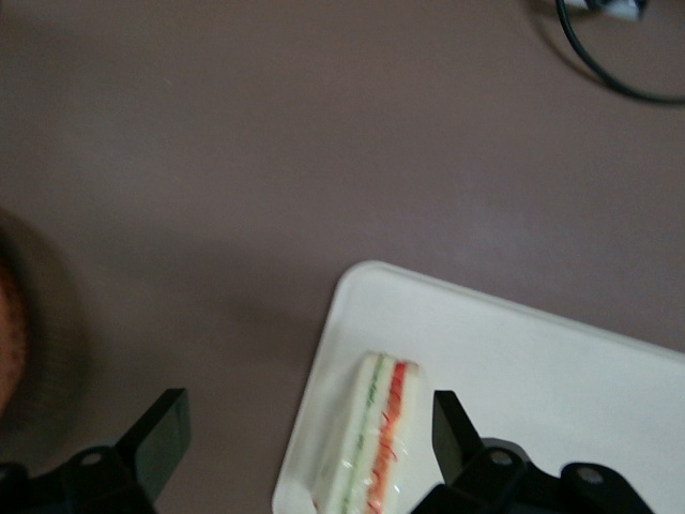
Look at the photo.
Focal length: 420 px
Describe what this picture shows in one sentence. A black two-fingered gripper is over a grey-brown surface with a white tray holding a wrapped sandwich-like item, with part of a round reddish-brown object at the left edge and a dark cable at the top right.
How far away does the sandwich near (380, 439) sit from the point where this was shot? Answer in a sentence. The sandwich near (380, 439) lies at roughly 32.0 centimeters from the camera.
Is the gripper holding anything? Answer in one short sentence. No, the gripper's fingers are open with nothing held between them.
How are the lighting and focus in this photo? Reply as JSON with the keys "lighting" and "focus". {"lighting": "dim", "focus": "slightly soft"}
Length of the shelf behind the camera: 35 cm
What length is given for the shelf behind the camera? 35 cm
